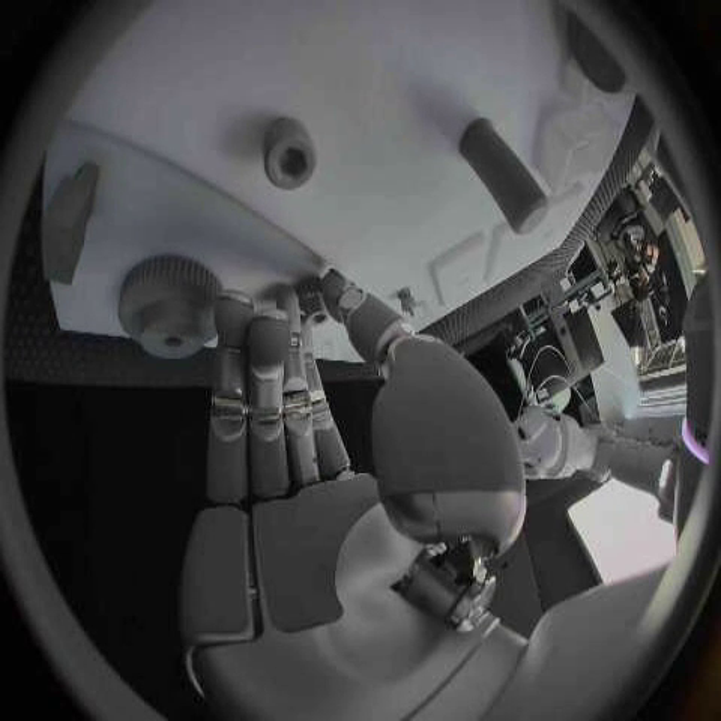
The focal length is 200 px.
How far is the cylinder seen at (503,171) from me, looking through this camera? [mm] roughly 44mm
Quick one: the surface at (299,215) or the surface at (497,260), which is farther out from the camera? the surface at (497,260)
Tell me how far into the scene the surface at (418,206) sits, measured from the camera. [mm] roughly 85mm
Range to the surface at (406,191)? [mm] roughly 75mm
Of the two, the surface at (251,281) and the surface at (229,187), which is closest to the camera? the surface at (229,187)
